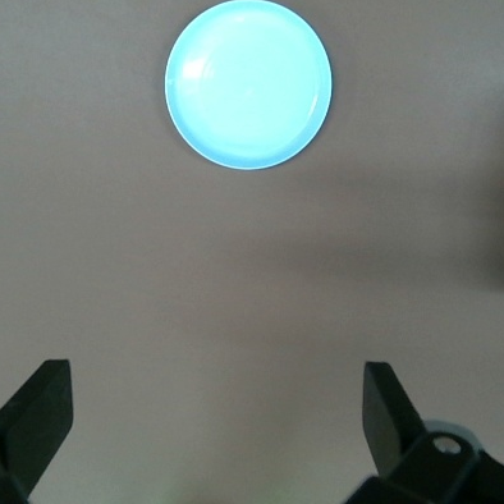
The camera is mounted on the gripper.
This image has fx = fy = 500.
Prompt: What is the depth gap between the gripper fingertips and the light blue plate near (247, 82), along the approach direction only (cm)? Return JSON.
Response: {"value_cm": 41.3}

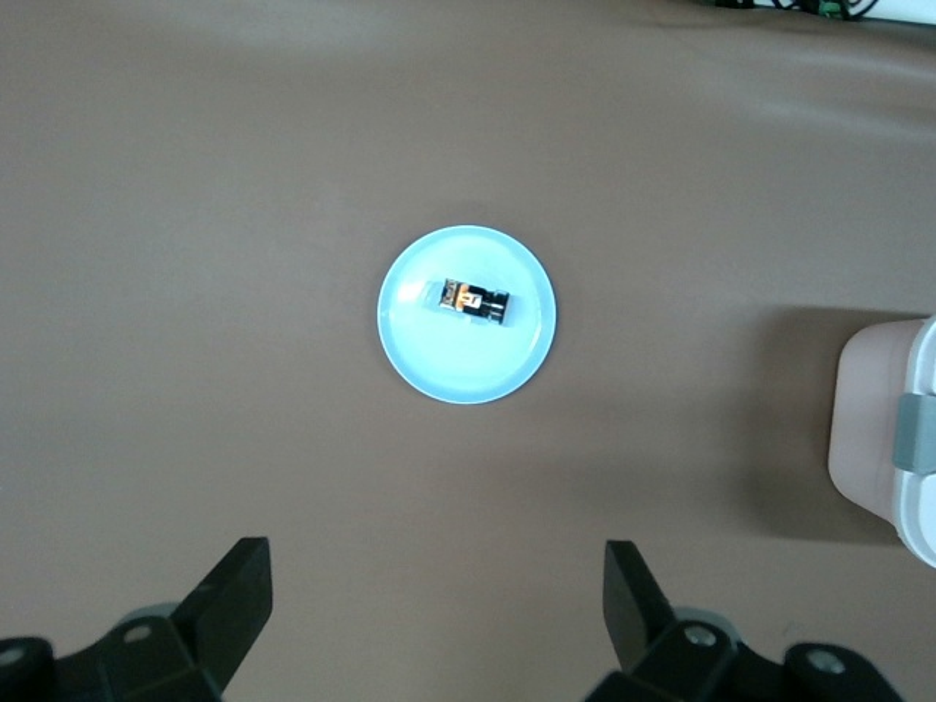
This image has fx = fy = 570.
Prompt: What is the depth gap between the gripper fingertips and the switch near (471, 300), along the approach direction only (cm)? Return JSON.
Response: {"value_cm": 42.0}

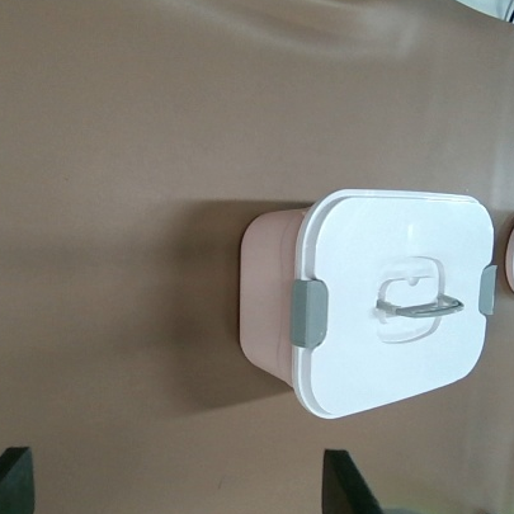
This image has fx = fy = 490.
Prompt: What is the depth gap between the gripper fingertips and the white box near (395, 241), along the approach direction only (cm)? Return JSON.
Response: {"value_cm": 37.3}

